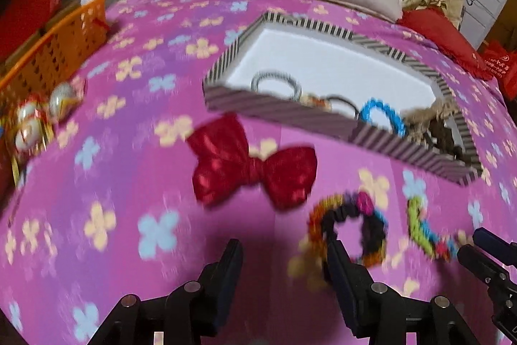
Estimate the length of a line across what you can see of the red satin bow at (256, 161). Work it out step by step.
Actual size: about 9.7 cm
Edges: (198, 158), (317, 165)
Size in pixels = sqrt((317 - 198)^2 + (165 - 158)^2) = 119 px
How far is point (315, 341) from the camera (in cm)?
13.2
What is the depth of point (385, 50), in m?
0.286
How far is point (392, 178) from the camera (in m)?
0.203
